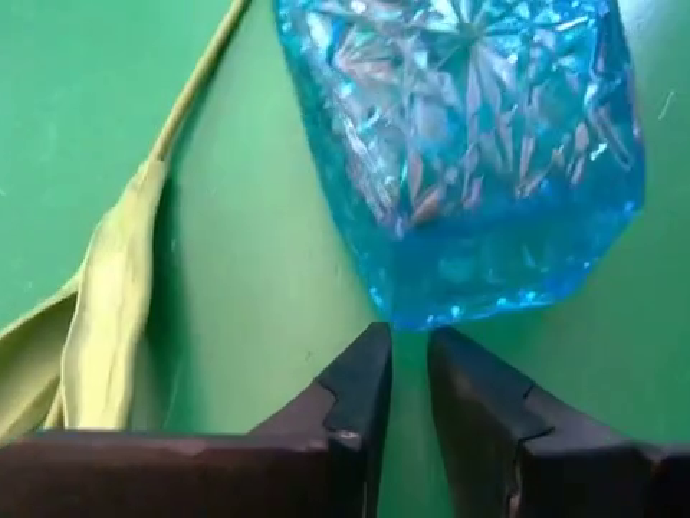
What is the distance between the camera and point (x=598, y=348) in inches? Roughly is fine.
5 inches from the camera.
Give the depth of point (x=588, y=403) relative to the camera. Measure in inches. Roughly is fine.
4 inches or so.
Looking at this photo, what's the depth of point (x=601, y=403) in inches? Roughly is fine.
4 inches or so.
